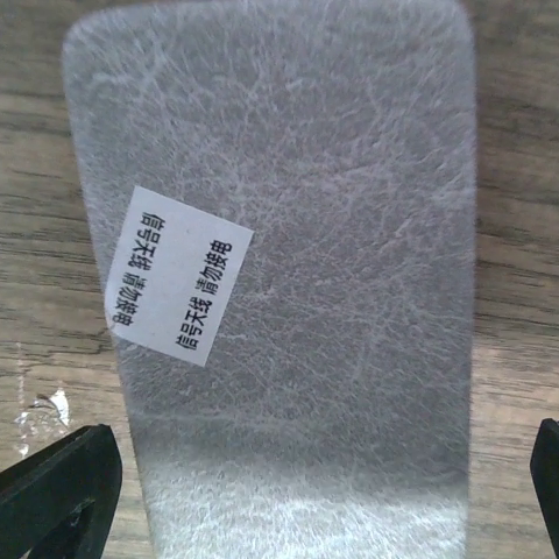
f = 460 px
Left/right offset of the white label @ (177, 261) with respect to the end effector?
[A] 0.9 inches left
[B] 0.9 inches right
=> A
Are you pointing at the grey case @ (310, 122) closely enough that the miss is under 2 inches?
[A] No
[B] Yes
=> A
